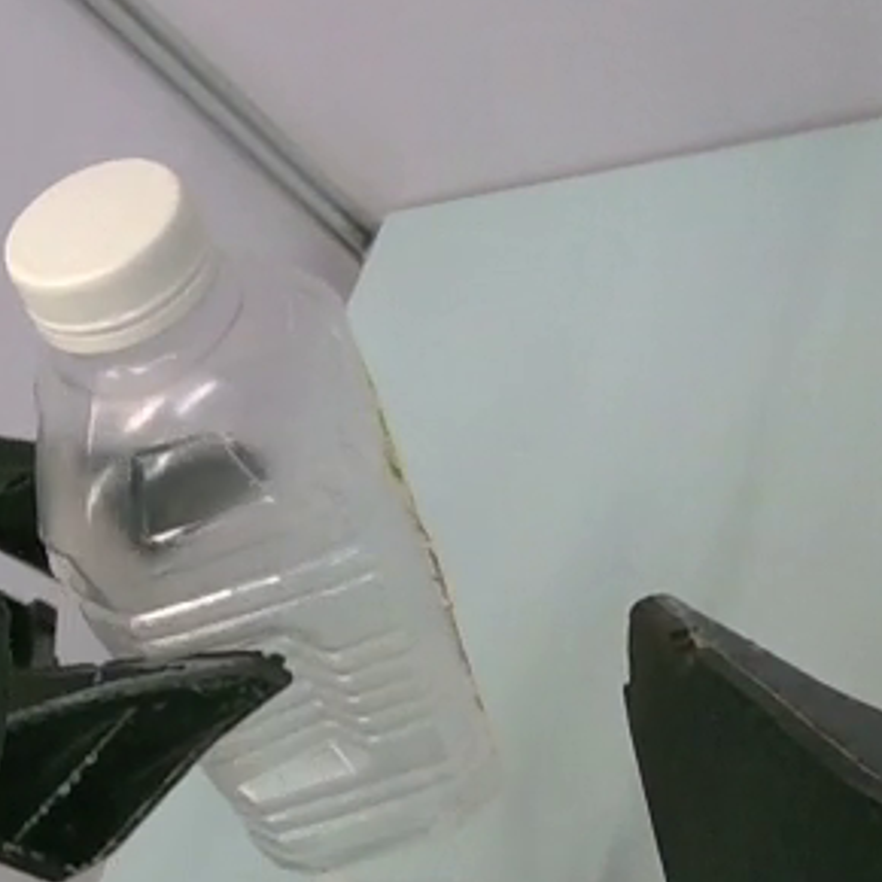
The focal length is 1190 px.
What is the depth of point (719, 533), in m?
0.692
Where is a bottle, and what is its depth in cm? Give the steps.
Location: (226, 509)
Opposite edges: (59, 573), (391, 453)
Span in pixels = √((391 − 59)² + (573 − 453)²) = 353 px
True span ≈ 8.1 cm
Distance = focal length × true span / span in pixels = 1190 × 8.1 / 353 = 27.3 cm
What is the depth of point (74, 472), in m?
0.259
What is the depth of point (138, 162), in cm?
24.4
